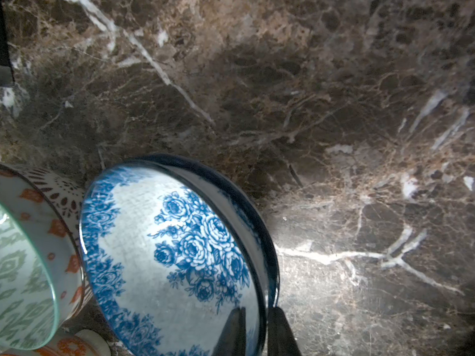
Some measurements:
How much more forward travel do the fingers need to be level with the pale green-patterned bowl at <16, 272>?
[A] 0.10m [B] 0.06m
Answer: [B]
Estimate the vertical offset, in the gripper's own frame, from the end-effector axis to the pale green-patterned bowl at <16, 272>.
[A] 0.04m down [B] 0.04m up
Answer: [A]
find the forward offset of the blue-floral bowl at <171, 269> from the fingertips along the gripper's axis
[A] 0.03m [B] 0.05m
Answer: [B]
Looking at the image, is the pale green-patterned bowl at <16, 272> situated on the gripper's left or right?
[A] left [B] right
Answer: [A]
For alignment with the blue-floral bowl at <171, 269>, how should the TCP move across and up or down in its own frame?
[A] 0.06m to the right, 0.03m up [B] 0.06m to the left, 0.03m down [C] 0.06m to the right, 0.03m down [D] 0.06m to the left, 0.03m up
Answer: [B]
